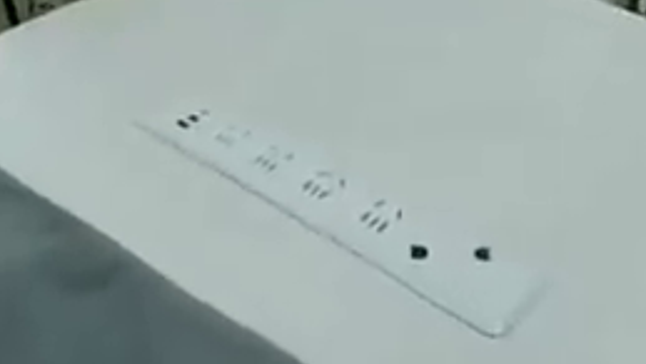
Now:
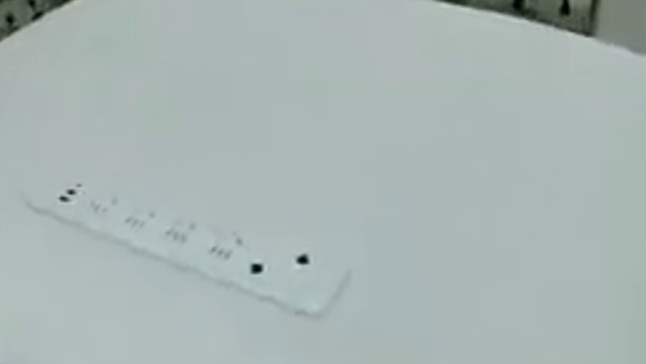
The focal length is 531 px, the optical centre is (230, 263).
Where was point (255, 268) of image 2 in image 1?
[417, 251]
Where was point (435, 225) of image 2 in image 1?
[644, 249]
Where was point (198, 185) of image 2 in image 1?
[356, 138]
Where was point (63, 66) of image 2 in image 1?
[217, 1]
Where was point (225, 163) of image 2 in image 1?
[393, 120]
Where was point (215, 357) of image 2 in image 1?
[339, 360]
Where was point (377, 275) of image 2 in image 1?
[574, 296]
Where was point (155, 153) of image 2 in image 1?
[308, 95]
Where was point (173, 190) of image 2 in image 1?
[323, 138]
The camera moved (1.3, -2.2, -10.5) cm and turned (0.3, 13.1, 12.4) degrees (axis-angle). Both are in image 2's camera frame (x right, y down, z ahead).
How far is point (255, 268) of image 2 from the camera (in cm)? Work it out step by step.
Match in image 1: (417, 251)
Lens distortion: too large to triangulate
Depth by eye ≈ 38.3 cm
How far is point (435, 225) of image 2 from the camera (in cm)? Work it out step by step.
Match in image 1: (644, 249)
Lens distortion: too large to triangulate
Depth by eye ≈ 38.8 cm
